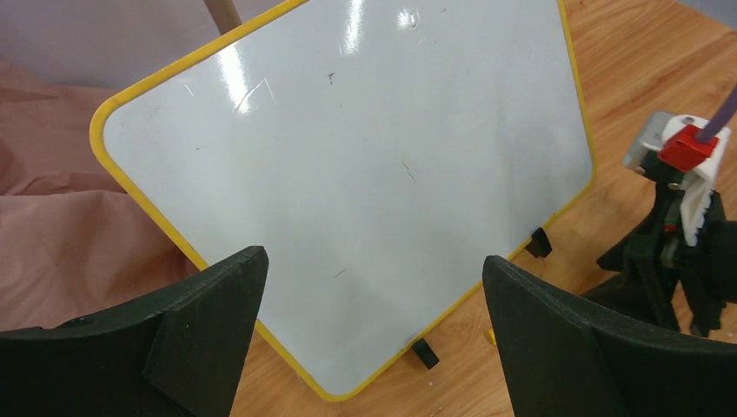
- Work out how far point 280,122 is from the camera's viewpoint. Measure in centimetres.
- 23.2 cm.
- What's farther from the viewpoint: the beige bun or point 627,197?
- This image doesn't seem to have a beige bun in it.
